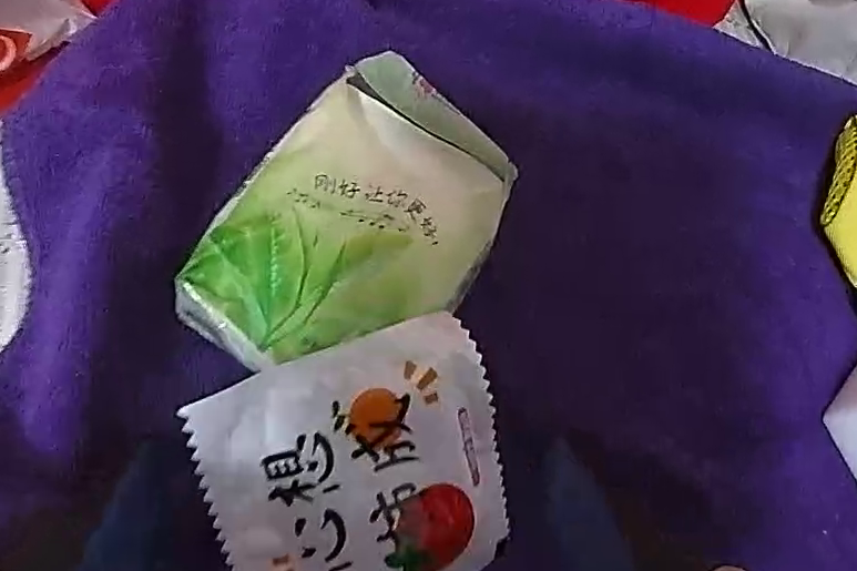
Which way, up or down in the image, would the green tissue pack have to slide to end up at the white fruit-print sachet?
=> down
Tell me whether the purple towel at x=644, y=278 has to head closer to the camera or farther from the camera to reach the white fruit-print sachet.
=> closer
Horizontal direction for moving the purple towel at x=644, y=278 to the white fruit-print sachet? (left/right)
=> left
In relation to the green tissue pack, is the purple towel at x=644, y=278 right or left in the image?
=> right
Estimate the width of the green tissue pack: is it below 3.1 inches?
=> yes
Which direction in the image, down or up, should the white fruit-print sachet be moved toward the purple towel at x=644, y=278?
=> up
